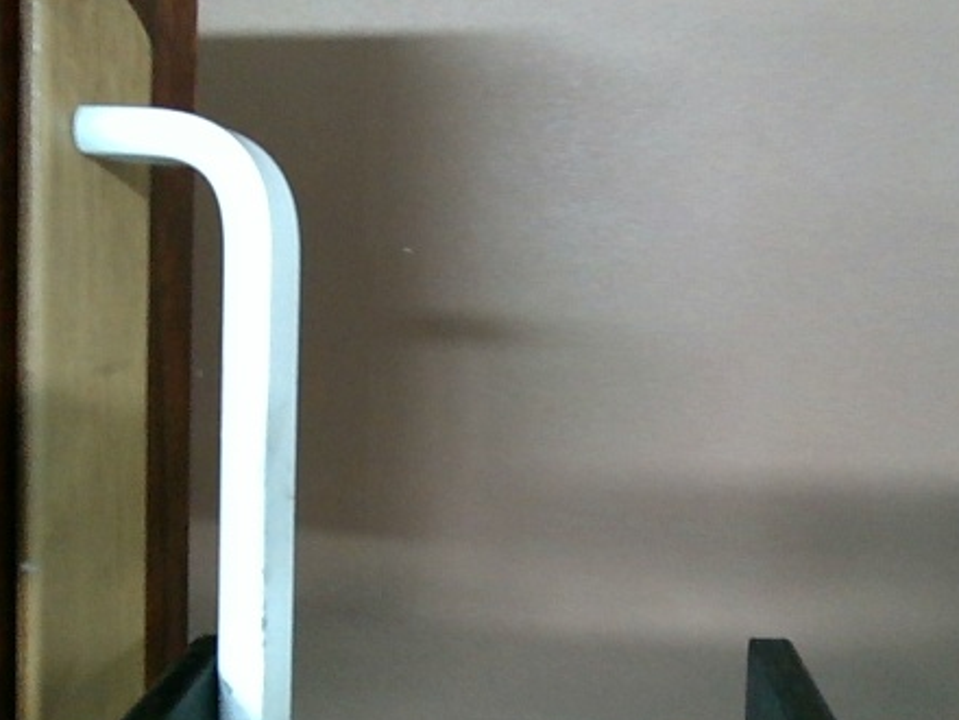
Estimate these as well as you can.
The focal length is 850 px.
**What three-part shift, in the hand's frame, reaches the white handle located at column 147, row 134 in centimetres?**
Left 5.3 centimetres / up 9.7 centimetres / back 2.6 centimetres.

